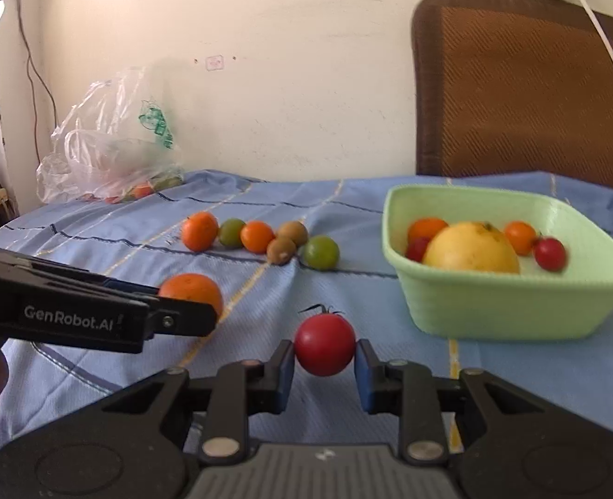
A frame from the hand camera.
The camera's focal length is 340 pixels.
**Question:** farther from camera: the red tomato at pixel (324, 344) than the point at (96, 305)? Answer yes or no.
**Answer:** Yes

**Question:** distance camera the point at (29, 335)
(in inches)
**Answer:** That's 3.3 in.

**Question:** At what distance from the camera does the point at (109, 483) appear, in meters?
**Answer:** About 0.040 m from the camera.

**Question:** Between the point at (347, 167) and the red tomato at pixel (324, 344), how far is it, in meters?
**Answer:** Approximately 0.415 m.

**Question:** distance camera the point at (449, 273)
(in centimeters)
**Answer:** Roughly 15.4 cm.

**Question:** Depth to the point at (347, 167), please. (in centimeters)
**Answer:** It's roughly 51.3 cm from the lens.

